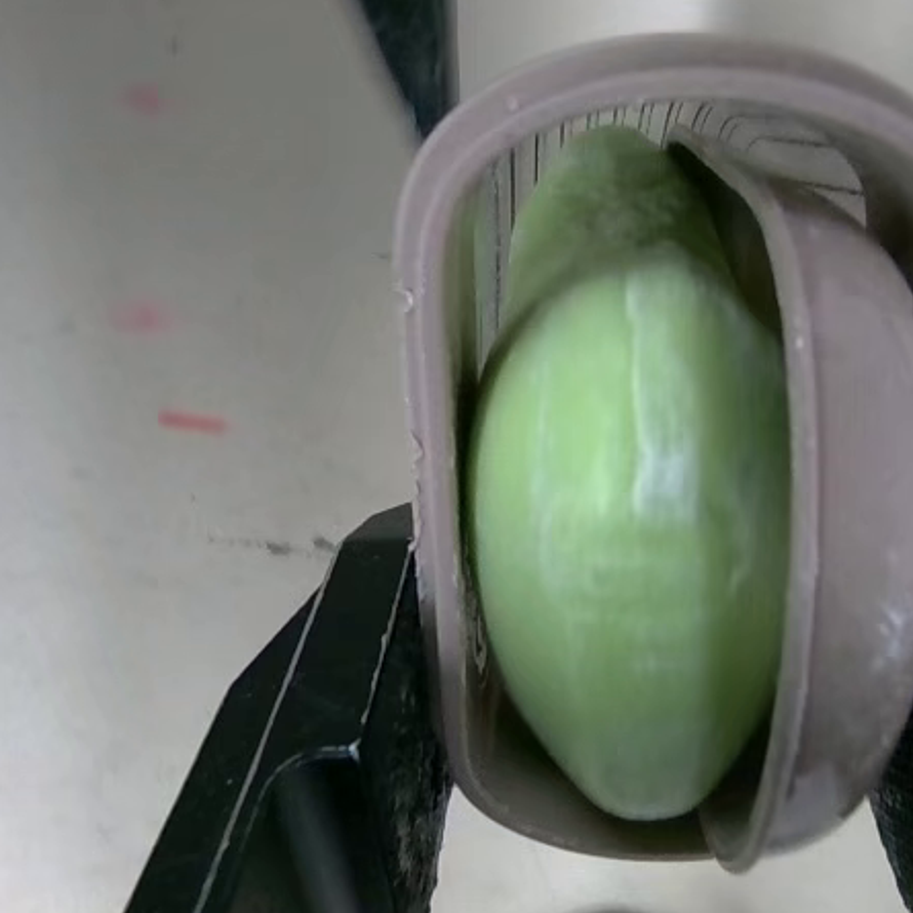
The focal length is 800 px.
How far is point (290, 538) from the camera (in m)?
0.144
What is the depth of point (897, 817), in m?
0.069
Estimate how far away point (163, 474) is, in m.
0.140
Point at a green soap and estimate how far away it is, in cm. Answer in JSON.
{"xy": [626, 464], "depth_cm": 5.5}
